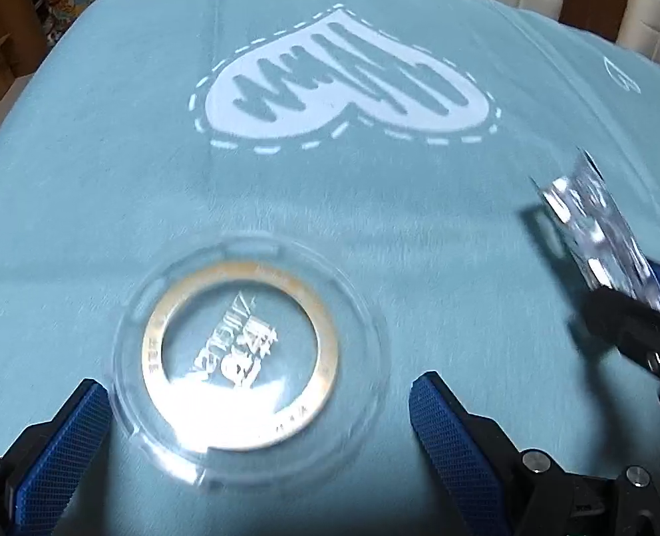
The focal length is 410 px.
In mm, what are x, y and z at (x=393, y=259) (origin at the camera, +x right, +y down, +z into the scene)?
(23, -3, 147)

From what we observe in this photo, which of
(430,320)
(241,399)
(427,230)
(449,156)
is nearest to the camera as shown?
(241,399)

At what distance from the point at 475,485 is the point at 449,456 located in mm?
15

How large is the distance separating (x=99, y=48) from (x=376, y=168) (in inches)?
8.09

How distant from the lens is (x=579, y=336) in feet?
0.46

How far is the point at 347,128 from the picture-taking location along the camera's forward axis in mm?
182

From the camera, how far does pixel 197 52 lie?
0.689 ft

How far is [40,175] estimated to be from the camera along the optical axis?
0.15 m

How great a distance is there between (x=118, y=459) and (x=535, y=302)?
15.5 cm

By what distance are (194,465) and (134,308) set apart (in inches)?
2.22

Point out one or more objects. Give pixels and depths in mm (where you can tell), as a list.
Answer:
- light blue tablecloth (327, 215): 154 mm
- clear round plastic lid (240, 354)

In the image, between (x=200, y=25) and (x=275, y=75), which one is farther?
(x=200, y=25)

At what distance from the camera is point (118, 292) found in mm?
127

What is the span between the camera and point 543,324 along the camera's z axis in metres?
0.14

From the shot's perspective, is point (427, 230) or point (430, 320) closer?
point (430, 320)

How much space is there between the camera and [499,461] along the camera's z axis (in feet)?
0.25

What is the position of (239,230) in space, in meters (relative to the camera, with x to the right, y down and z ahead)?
(-0.033, -0.014, 0.146)

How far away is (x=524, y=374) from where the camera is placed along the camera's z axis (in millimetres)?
129
